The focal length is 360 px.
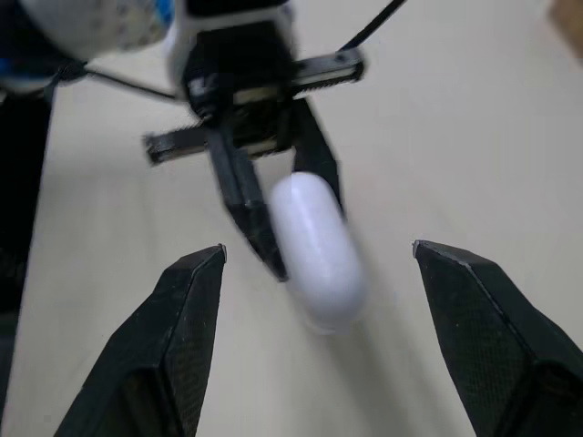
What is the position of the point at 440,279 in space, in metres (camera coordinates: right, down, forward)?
(0.036, 0.014, 0.088)

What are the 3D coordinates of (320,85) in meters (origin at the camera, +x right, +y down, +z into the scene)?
(0.012, -0.065, 0.169)

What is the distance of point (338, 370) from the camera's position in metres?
0.223

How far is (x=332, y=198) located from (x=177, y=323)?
7.5 centimetres

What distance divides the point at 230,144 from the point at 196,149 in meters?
0.031

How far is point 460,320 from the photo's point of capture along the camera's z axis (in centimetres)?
7.8

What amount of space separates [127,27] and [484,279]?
0.253 meters

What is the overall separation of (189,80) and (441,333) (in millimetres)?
141

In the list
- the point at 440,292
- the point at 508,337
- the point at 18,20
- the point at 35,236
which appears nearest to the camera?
the point at 508,337

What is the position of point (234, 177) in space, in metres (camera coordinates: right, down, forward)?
(-0.023, -0.017, 0.139)

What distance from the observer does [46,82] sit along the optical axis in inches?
9.98

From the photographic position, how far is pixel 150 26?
0.230 meters

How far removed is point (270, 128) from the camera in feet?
0.570

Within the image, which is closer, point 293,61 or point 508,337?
point 508,337

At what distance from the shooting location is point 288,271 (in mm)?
117

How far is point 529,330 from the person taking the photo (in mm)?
62

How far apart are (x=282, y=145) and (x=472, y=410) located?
14.0 centimetres

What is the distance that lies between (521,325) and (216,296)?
0.066 m

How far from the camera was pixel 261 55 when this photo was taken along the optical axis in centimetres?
15.2

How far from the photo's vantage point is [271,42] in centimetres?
15.1

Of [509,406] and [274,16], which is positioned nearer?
[509,406]

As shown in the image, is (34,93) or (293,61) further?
(34,93)

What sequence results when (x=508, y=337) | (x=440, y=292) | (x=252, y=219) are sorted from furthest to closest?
(x=252, y=219)
(x=440, y=292)
(x=508, y=337)
